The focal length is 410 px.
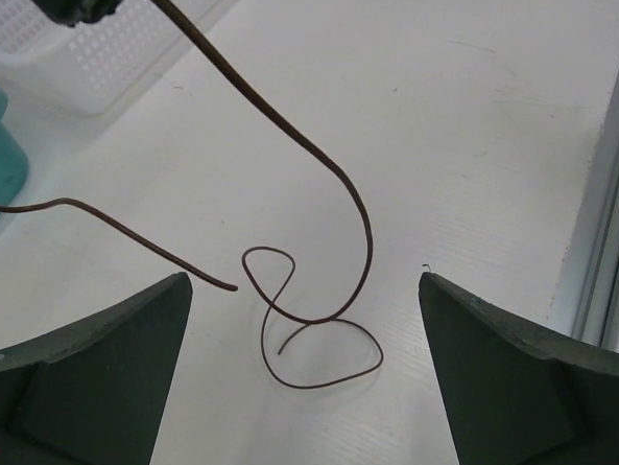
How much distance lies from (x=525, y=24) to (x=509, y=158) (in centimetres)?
18.3

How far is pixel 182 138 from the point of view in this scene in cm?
41.7

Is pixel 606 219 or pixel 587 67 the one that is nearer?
pixel 606 219

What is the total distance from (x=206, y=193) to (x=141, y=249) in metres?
0.07

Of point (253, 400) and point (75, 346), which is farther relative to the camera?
point (253, 400)

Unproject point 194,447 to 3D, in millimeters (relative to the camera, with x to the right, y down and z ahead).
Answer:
(-78, 144, 267)

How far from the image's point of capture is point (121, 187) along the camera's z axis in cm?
39.5

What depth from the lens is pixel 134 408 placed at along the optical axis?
10.1 centimetres

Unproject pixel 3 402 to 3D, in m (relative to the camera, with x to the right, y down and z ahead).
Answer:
(-0.045, 0.025, 0.059)

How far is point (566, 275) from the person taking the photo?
0.29 m

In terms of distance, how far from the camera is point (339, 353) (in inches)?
11.22

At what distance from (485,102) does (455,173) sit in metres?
0.09

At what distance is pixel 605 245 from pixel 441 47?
9.91 inches

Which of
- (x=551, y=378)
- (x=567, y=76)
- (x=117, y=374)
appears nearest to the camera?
(x=551, y=378)

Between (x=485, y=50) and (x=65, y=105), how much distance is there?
44.2 cm

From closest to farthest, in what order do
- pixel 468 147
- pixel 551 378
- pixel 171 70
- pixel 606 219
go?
pixel 551 378 → pixel 606 219 → pixel 468 147 → pixel 171 70

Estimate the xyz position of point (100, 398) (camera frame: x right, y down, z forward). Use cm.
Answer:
(-4.5, 3.6, 8.5)

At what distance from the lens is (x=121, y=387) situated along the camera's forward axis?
0.311 feet

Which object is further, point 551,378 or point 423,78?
point 423,78

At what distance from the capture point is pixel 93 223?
37.8 cm

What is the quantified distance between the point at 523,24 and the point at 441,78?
0.383 ft

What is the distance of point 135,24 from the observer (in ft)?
1.37

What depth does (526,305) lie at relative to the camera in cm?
28.4
